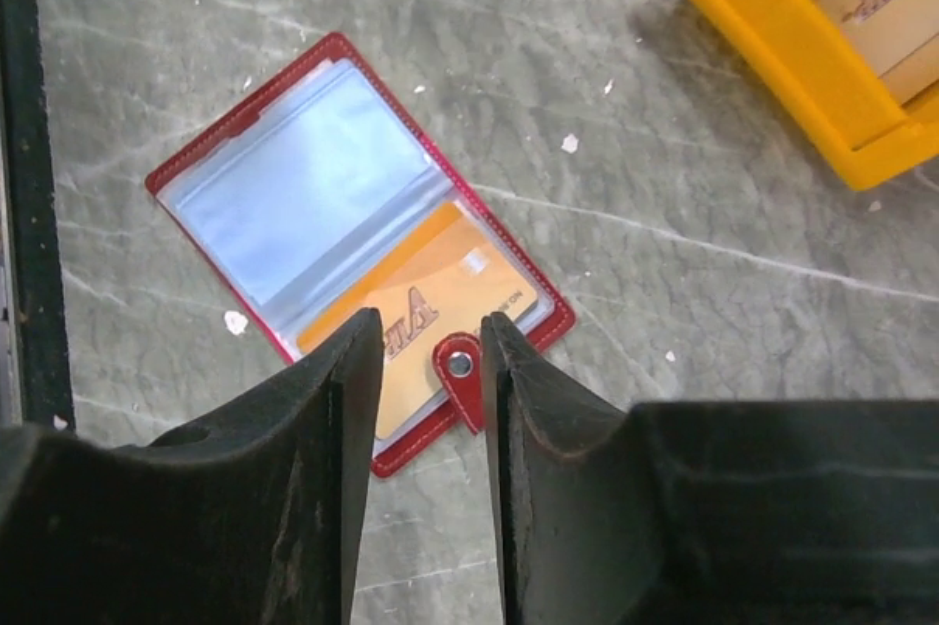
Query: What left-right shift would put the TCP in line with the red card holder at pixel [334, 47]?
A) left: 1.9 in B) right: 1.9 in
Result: A
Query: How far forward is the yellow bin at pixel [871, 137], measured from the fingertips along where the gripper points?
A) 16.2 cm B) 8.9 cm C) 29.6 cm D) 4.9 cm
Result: B
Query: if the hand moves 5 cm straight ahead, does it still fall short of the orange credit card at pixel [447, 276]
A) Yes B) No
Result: A
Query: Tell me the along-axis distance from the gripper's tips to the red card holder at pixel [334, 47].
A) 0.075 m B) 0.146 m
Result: B
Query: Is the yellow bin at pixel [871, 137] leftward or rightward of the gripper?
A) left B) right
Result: B
